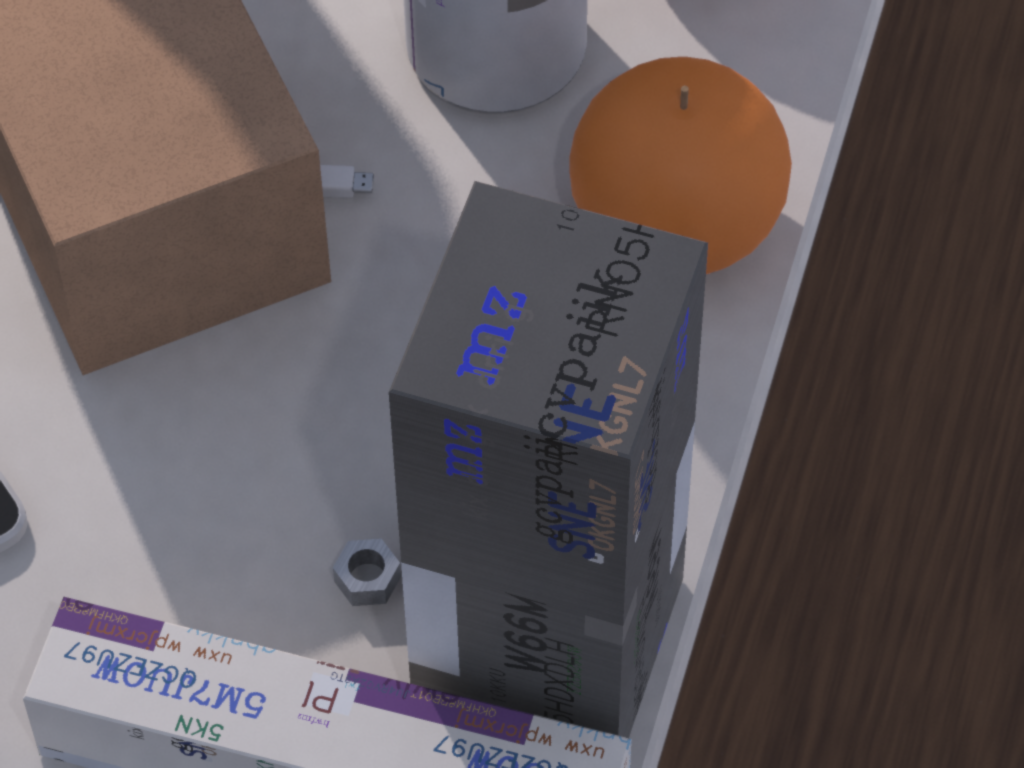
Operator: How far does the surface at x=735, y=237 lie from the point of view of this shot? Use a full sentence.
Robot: From the viewpoint of this photo, the surface at x=735, y=237 is 1.143 m away.
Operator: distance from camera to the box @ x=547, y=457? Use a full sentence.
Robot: Looking through the camera, the box @ x=547, y=457 is about 0.928 m away.
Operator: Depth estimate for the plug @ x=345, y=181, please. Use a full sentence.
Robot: The z-distance from the camera to the plug @ x=345, y=181 is 1.199 m.
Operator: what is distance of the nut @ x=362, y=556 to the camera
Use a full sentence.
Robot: From where the picture was taken, the nut @ x=362, y=556 is about 1.121 m away.
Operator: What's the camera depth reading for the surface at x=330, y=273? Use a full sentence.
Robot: Along the camera's viewing axis, the surface at x=330, y=273 is 1.179 m out.
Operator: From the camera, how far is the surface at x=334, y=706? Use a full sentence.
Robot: The surface at x=334, y=706 lies at roughly 1.051 m from the camera.
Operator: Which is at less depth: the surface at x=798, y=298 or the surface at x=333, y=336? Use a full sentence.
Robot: Weighing the surface at x=798, y=298 against the surface at x=333, y=336 for camera distance, the nearer is the surface at x=333, y=336.
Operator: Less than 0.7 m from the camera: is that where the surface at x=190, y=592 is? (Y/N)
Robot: N
